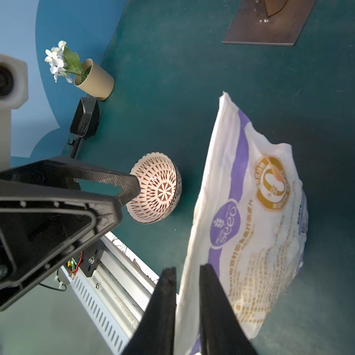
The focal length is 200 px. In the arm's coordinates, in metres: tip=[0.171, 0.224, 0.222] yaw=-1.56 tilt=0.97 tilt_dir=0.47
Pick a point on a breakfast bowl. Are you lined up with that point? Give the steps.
Breakfast bowl: pixel (156, 192)
Spot straight below the gripper: (188, 282)
Gap right in the picture ≈ -0.179 m
Gap up in the picture ≈ 0.113 m
Picture right, in the arm's axes = (cos(yaw), sin(yaw)) = (cos(-1.56), sin(-1.56)) = (0.011, -1.000)
Picture up, in the arm's axes = (-sin(yaw), cos(yaw)) = (1.000, 0.011)
Move = gap right · picture right + gap up · picture up = -0.179 · (0.011, -1.000) + 0.113 · (1.000, 0.011) = (0.111, 0.180) m
Target = tip + move = (0.171, 0.224) + (0.111, 0.180) = (0.282, 0.404) m
Length of the move = √(0.111² + 0.180²) = 0.211 m
Lined up (within 0.02 m)? 0.211 ≥ 0.02, so no
